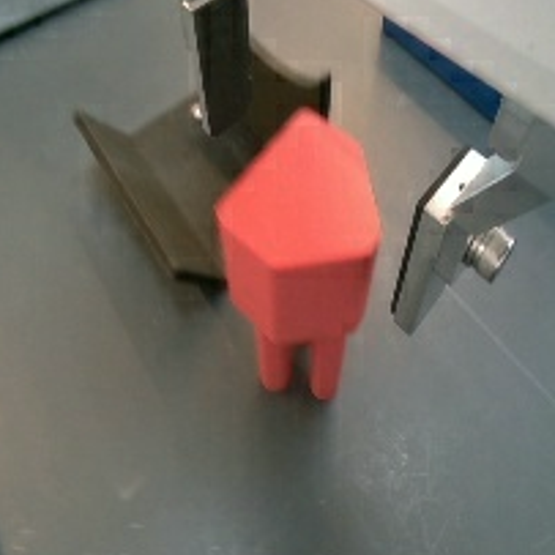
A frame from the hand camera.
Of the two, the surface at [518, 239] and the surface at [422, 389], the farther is the surface at [518, 239].
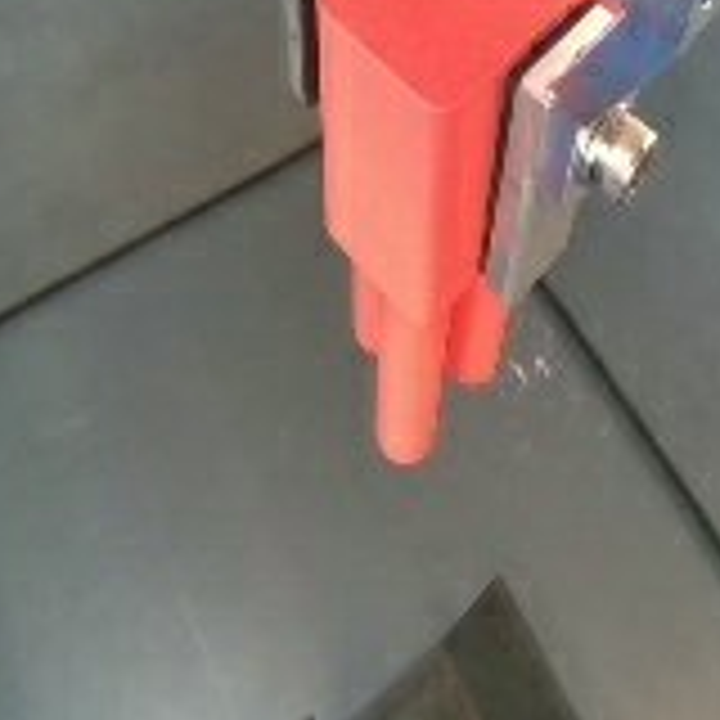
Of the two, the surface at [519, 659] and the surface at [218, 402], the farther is the surface at [218, 402].
